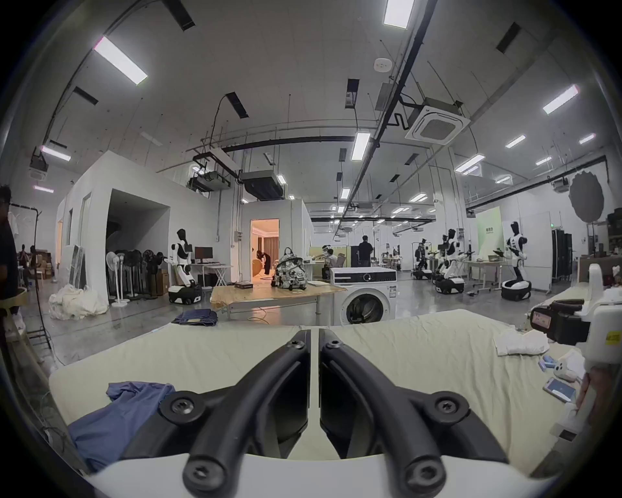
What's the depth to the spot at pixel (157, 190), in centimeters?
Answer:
357.8 centimeters
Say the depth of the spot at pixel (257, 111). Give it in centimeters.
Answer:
446.8 centimeters
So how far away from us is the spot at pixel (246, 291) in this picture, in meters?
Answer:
1.334 meters
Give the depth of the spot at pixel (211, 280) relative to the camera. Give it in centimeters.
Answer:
505.6 centimeters
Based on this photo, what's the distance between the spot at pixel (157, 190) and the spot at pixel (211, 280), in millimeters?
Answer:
3057 millimeters
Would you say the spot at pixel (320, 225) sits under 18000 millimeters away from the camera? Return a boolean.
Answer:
true
